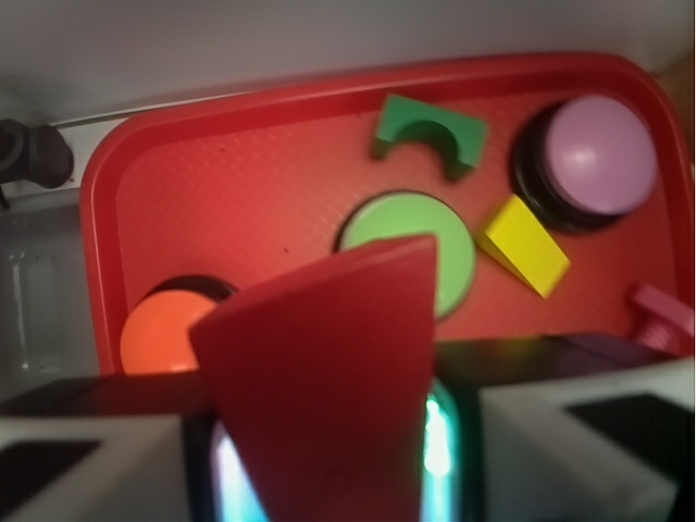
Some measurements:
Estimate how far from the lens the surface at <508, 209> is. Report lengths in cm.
21.0 cm
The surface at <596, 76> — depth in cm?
22.5 cm
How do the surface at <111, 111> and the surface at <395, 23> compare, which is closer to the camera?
The surface at <395, 23>
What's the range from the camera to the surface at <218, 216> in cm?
24.5 cm
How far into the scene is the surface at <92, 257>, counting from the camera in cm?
23.4 cm
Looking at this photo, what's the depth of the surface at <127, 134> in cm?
23.1 cm
